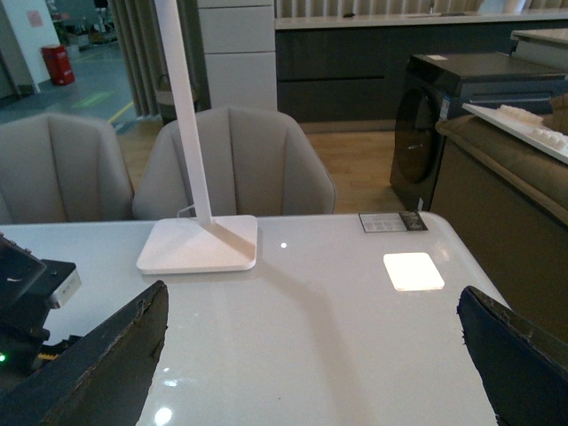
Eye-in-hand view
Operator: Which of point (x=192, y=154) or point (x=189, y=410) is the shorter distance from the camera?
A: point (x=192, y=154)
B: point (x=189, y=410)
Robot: B
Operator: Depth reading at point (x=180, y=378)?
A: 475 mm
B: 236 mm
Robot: A
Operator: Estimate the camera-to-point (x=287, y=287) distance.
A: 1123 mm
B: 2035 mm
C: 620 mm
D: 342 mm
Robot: C
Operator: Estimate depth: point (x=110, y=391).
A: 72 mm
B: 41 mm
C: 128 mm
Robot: A
